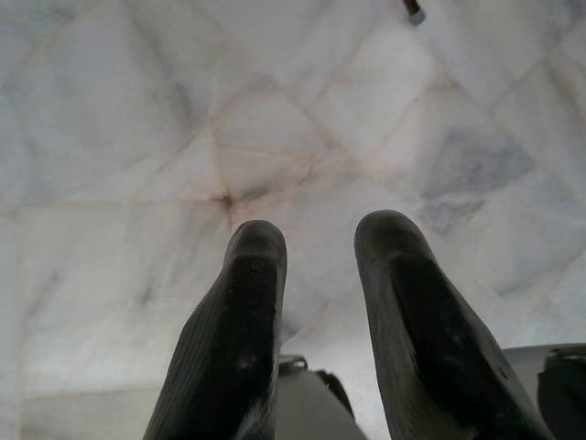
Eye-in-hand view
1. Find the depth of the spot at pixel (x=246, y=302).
6.2 cm
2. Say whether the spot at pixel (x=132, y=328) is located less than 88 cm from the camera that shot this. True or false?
true
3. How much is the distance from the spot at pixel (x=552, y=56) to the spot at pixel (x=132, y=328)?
99.7 cm
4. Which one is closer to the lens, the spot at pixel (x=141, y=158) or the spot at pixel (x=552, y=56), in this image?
the spot at pixel (x=141, y=158)
